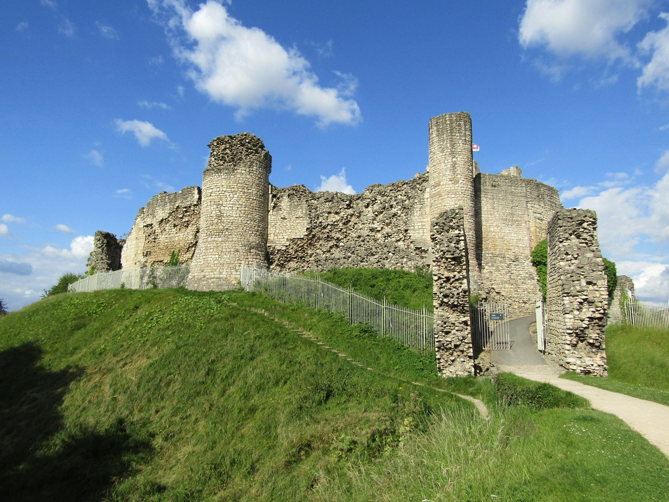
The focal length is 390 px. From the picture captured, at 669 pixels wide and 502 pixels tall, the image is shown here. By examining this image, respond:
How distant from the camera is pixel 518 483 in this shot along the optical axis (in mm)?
5474

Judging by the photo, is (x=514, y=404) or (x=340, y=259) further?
(x=340, y=259)

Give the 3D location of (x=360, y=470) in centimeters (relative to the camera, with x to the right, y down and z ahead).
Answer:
(50, 420, 754)

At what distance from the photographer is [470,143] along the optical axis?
21.7m

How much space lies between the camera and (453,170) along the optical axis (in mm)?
21337

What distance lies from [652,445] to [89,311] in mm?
19503

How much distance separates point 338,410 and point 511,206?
19.6 m

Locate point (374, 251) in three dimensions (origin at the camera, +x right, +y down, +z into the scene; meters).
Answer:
(2.30, 0.05, 22.79)

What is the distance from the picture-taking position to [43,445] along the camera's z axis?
1031 centimetres

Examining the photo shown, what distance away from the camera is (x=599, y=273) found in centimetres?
1247

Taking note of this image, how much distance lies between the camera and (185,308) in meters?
15.8

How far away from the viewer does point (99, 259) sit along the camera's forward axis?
29.5 meters

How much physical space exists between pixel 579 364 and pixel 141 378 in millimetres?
13545

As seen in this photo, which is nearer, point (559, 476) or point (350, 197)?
point (559, 476)

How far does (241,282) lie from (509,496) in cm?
1682

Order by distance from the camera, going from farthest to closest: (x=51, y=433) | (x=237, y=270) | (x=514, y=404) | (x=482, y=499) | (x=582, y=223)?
(x=237, y=270) → (x=582, y=223) → (x=51, y=433) → (x=514, y=404) → (x=482, y=499)

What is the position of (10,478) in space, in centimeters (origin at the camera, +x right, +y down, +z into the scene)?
(-766, 539, 934)

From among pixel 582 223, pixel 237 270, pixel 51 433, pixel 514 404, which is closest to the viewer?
pixel 514 404

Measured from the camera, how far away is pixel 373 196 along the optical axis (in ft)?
78.2

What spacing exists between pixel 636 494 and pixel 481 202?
20.8m

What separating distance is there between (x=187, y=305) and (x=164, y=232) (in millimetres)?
12898

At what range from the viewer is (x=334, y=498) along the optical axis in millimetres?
6747
